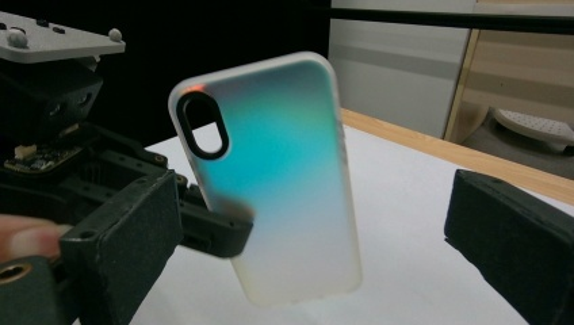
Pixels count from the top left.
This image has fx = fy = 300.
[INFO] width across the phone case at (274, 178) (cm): 7.2
